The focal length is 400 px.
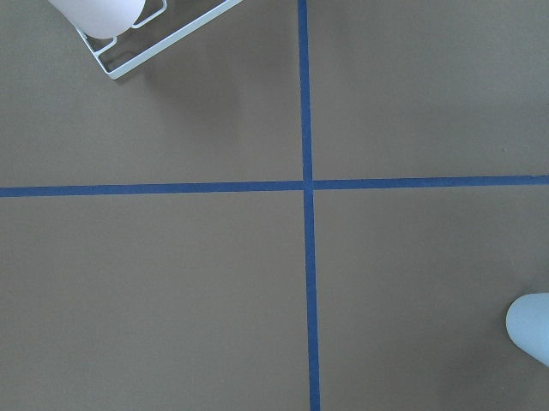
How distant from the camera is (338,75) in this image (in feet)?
1.395

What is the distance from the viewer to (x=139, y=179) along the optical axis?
0.417 m

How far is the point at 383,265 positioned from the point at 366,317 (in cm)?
5.5

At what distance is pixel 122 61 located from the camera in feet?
1.402

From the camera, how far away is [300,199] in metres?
0.413

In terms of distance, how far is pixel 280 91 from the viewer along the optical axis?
0.424m

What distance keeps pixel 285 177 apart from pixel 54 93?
263 mm

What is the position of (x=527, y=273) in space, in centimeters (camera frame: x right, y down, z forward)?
(25.7, 6.7, 40.4)

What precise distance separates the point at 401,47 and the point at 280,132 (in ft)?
0.524

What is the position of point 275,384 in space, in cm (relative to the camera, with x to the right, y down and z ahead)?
(0.1, 17.6, 39.7)

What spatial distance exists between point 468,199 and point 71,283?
0.417m

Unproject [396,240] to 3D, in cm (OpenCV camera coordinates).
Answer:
(12.5, 3.3, 40.9)

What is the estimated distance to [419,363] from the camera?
397mm

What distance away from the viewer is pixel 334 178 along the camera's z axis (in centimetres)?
41.5

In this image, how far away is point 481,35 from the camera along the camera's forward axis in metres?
0.428

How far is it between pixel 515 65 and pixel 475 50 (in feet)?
0.146

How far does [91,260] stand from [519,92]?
481 mm

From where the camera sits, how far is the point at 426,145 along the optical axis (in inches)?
16.42
